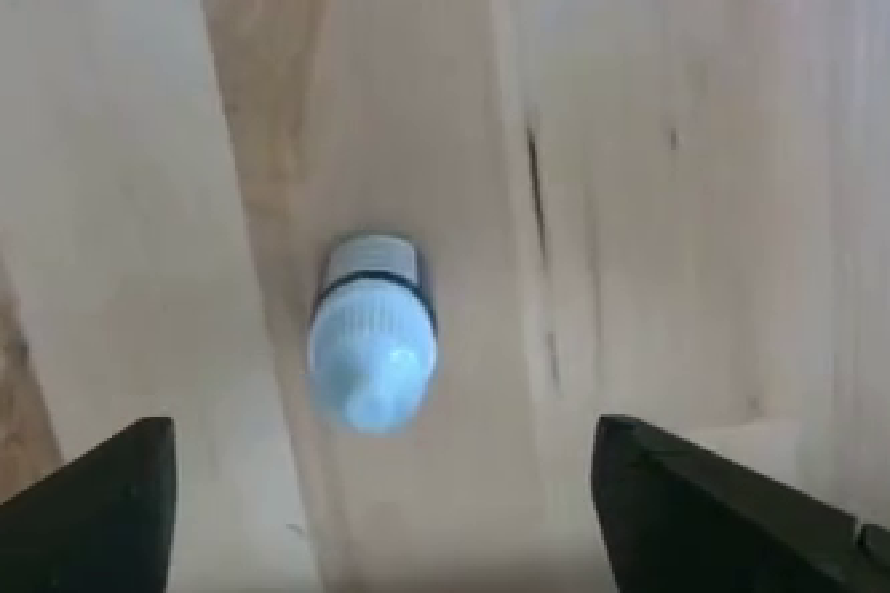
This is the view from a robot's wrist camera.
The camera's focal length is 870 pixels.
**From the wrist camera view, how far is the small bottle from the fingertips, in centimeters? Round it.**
2cm away.

